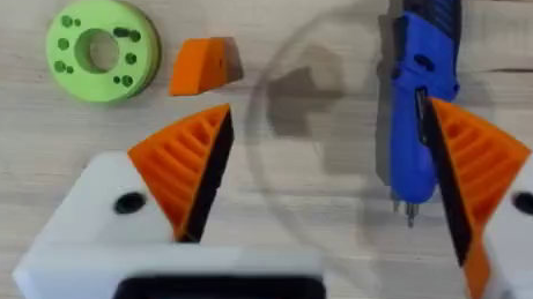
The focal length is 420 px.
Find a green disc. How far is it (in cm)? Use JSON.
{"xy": [93, 16], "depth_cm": 35.0}
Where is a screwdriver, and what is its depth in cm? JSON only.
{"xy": [426, 28], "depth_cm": 33.0}
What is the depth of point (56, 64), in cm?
35.5
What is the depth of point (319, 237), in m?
0.388
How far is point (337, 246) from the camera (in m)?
0.388
